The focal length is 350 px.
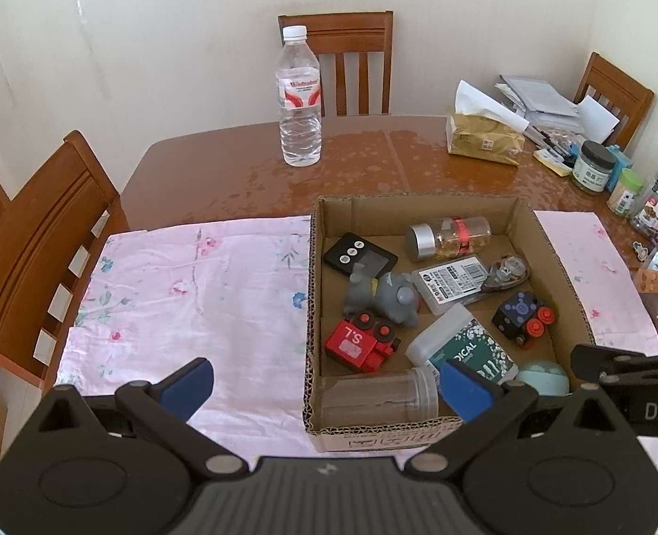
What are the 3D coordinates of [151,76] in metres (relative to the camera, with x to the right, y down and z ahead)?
(-0.653, -0.717, 1.030)

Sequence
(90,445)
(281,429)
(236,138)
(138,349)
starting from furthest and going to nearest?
(236,138) > (138,349) > (281,429) > (90,445)

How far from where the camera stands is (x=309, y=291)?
288 mm

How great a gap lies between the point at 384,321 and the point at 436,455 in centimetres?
23.1

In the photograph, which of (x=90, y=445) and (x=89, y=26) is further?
(x=89, y=26)

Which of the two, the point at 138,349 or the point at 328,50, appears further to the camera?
the point at 328,50

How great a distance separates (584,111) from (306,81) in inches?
48.86

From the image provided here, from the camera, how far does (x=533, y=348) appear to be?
29.7 cm

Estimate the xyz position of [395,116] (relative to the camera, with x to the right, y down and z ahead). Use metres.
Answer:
(0.132, -0.298, 0.635)

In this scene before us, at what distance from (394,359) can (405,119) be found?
502mm

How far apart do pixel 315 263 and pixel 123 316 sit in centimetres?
24.0

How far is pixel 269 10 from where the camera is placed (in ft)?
3.029

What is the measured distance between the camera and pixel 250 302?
364 mm

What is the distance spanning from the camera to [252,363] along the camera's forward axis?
31.8 cm

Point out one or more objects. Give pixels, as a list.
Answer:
- clear jar (378, 398)

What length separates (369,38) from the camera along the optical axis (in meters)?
0.984

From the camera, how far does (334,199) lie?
1.200ft

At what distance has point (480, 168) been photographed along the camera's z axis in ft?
1.706
